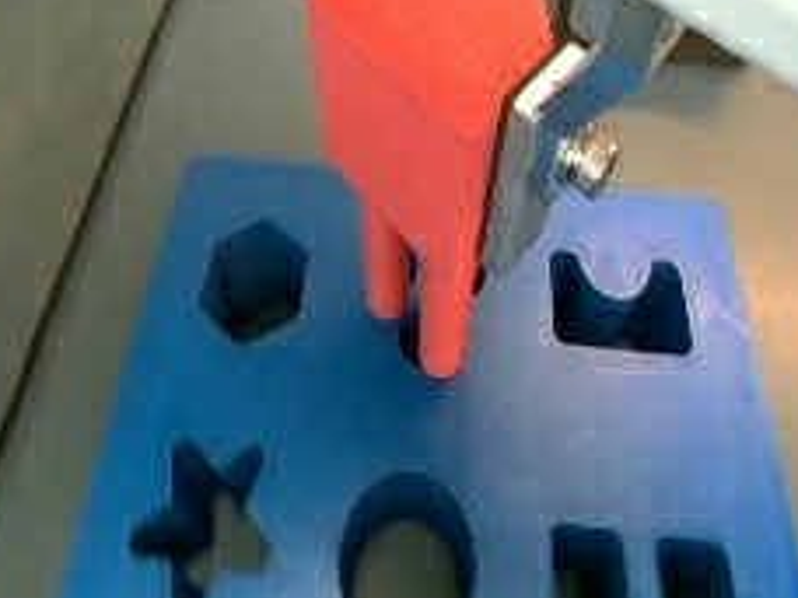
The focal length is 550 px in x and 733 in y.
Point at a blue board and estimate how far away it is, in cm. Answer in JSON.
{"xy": [603, 438], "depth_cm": 18.5}
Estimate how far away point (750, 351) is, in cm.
19.8
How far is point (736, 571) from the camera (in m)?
0.167
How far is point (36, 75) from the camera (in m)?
0.281
